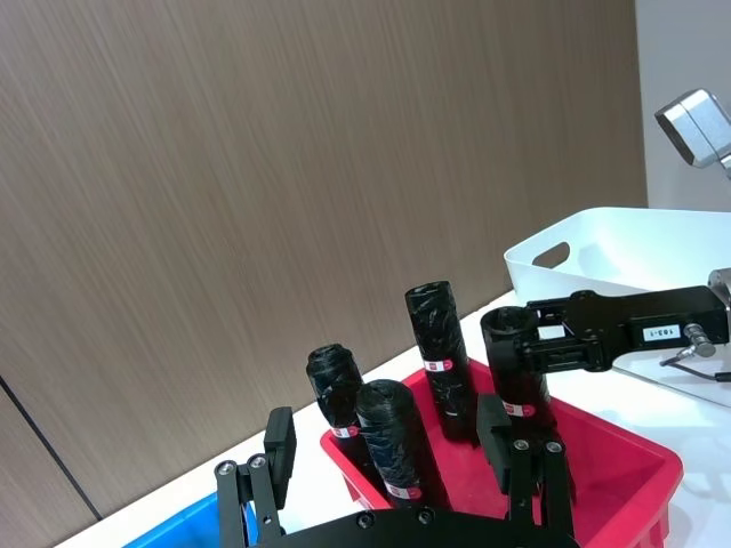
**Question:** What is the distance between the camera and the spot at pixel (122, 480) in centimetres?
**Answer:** Around 49.5 centimetres.

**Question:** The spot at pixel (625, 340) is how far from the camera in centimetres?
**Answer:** I'd say 29.5 centimetres.

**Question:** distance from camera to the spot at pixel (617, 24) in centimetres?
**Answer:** About 74.4 centimetres.

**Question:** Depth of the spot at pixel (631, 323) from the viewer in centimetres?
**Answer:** I'd estimate 29.2 centimetres.

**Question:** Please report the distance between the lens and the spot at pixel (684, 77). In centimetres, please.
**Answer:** About 73.0 centimetres from the camera.

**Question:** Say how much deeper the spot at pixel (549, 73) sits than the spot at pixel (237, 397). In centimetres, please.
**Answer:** I'd say 14.9 centimetres.

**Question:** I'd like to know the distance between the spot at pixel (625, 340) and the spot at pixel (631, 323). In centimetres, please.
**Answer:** I'd say 1.2 centimetres.

